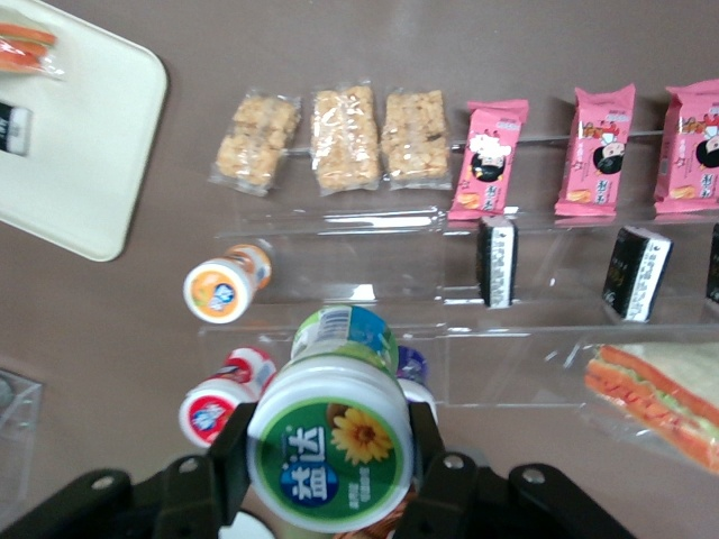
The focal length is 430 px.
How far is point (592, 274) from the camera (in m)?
0.497
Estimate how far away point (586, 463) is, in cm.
56.7
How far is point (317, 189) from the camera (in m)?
0.504
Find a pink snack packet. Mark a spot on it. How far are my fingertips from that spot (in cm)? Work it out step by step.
Where the fingertips would meet: pixel (337, 418), depth ≈ 15.5 cm
Pink snack packet: pixel (495, 124), depth ≈ 41.3 cm
Forward = object depth - fingertip depth = 41.3 - 15.5 = 25.8 cm
Right of the fingertips ≈ 13.6 cm
Down from the fingertips ≈ -19.3 cm
Total distance = sqrt(forward^2 + right^2 + down^2) = sqrt(25.8^2 + 13.6^2 + (-19.3)^2) = 35.0 cm
